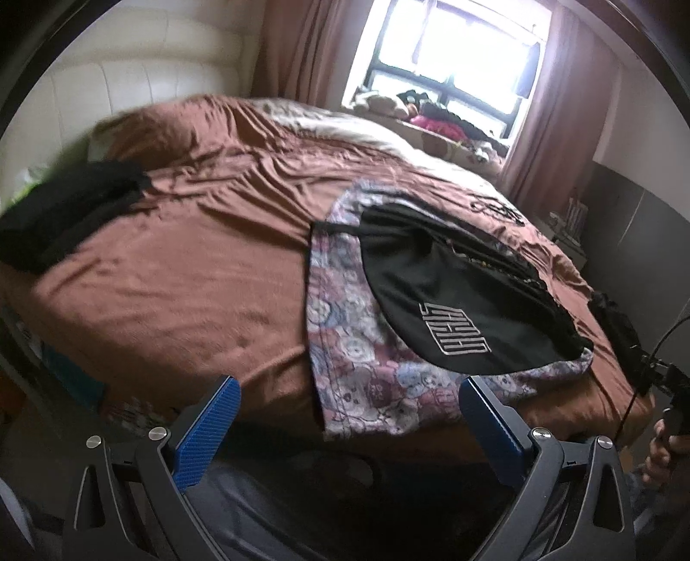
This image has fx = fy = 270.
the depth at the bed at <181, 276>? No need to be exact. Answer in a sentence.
The camera's distance to the bed at <181, 276> comes out to 23 cm.
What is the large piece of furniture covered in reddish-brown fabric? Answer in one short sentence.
It is a bed.
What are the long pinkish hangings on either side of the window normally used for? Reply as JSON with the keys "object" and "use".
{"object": "curtains", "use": "covering a window to block light and give privacy"}
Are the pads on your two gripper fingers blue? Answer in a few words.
Yes, they're blue.
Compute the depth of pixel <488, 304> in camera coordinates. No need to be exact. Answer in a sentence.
Pixel <488, 304> sits 34 cm from the camera.
